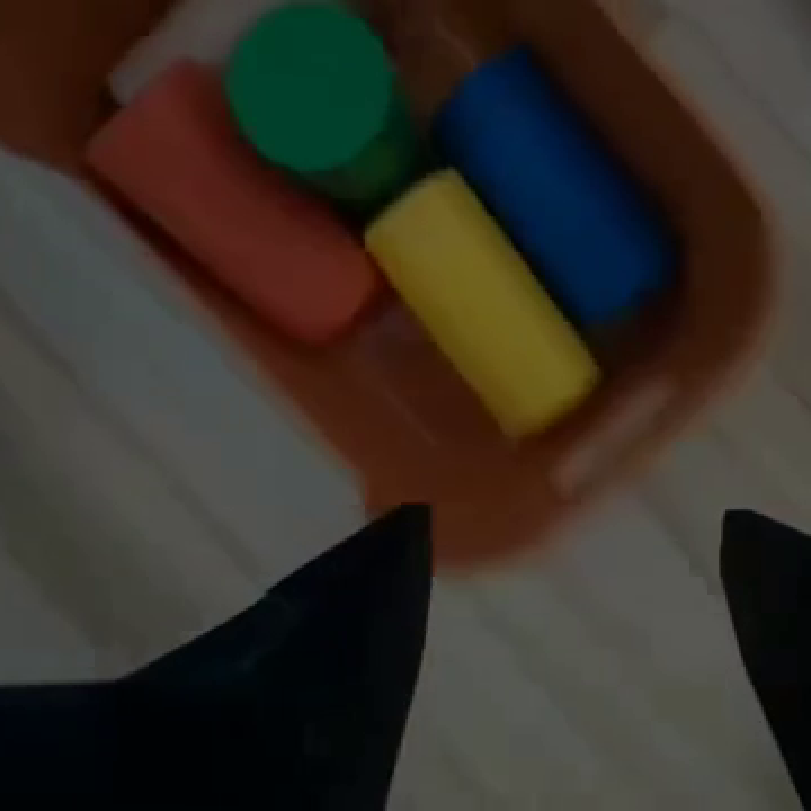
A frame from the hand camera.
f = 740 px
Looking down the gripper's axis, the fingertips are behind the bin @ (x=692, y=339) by 6.1 centimetres.
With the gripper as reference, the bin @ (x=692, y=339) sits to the right.
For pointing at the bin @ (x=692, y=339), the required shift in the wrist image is up.
